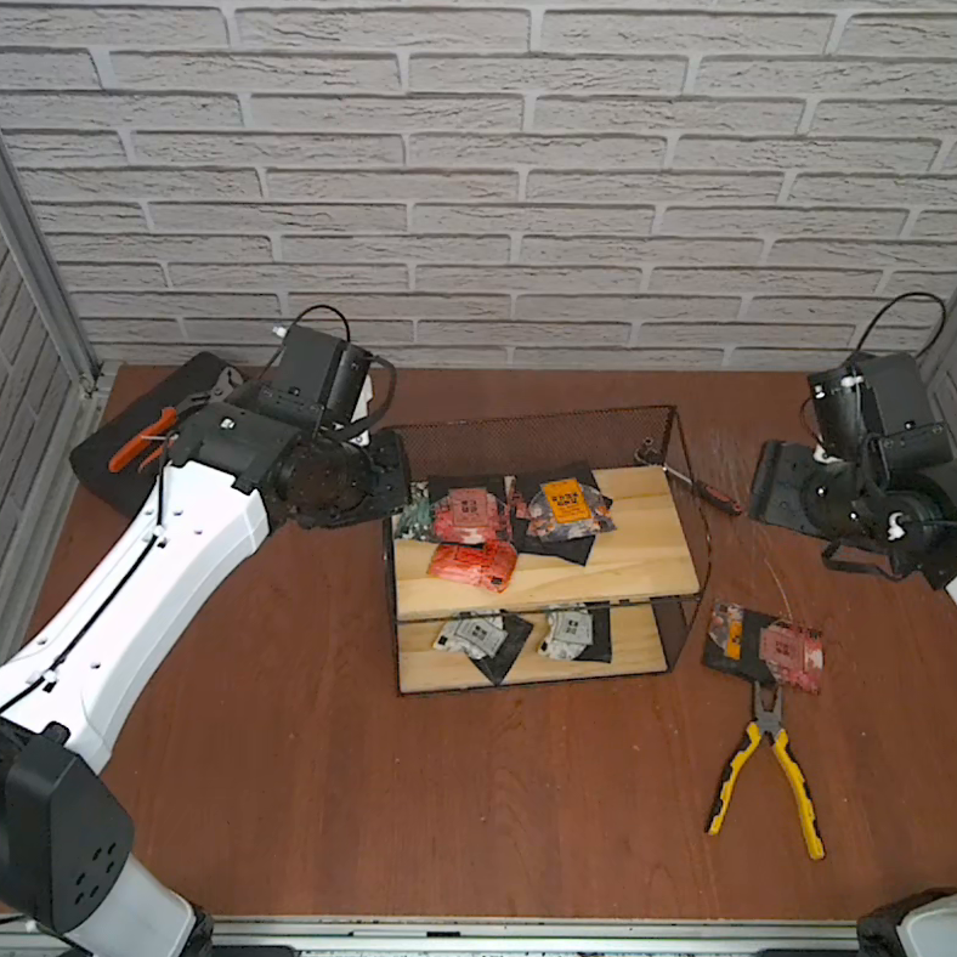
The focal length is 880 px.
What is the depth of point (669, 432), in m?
0.89
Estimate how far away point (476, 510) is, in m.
0.87
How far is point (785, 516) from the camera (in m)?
0.68
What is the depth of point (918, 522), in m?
0.50
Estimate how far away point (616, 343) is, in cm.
124.1
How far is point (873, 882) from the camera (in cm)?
82.8
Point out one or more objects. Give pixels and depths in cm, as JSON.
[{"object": "yellow black pliers", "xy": [766, 697], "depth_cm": 92.3}]
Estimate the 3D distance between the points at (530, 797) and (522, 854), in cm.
5.5
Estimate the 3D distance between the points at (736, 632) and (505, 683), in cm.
26.6
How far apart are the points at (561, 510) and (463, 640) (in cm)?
18.6
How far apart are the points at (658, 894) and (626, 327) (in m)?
0.71
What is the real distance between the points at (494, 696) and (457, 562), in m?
0.19
